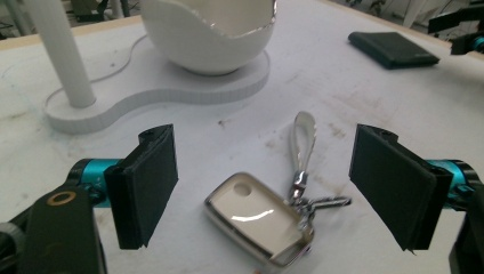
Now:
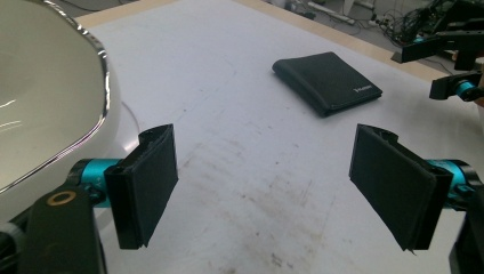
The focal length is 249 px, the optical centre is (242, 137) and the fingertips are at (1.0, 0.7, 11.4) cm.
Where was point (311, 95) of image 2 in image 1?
[379, 53]
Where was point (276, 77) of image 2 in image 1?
[351, 44]
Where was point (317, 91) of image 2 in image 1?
[385, 51]
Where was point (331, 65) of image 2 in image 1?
[396, 39]
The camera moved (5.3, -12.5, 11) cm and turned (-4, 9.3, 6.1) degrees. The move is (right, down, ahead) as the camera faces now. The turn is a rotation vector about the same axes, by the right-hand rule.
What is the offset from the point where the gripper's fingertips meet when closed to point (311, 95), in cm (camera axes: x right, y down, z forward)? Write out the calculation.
Same point in image 1: (379, 53)
Lens distortion: small
Without the rotation = (379, 53) rotated by (4, -9.3, -6.1) degrees = (323, 28)
Parallax in y = 28 − 95 = -67 px
Pixels from centre = 28 − 137 = -109 px
Depth = (focal length × move down − pixels from centre × move ahead) / parallax = (249 × (-12.5) − (-109) × 11) / (-67) = (-3112.5 − (-1199)) / (-67) = -1913.5 / (-67) = 28.6 cm
Right of the camera = (x − centre x) × depth / focal length = (311 − 242) × 28.6 / 249 = 7.9 cm
Down from the camera = (y − centre y) × depth / focal length = (95 − 137) × 28.6 / 249 = -4.8 cm
Offset = (right, down, depth) − fingertips = (7.9, -4.8, 28.6) − (1.0, 0.7, 11.4) = (6.9, -5.5, 17.2) cm
Would the fingertips close on that exact spot? no
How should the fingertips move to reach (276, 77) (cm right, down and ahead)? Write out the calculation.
Same point in image 1: (351, 44)
Lens distortion: small
Without the rotation = (351, 44) rotated by (4, -9.3, -6.1) degrees = (297, 20)
Parallax in y = 20 − 77 = -57 px
Pixels from centre = 20 − 137 = -117 px
Depth = (focal length × move down − pixels from centre × move ahead) / parallax = (249 × (-12.5) − (-117) × 11) / (-57) = (-3112.5 − (-1287)) / (-57) = -1825.5 / (-57) = 32.0 cm
Right of the camera = (x − centre x) × depth / focal length = (276 − 242) × 32.0 / 249 = 4.4 cm
Down from the camera = (y − centre y) × depth / focal length = (77 − 137) × 32.0 / 249 = -7.7 cm
Offset = (right, down, depth) − fingertips = (4.4, -7.7, 32.0) − (1.0, 0.7, 11.4) = (3.4, -8.4, 20.6) cm
Would the fingertips close on that exact spot? no
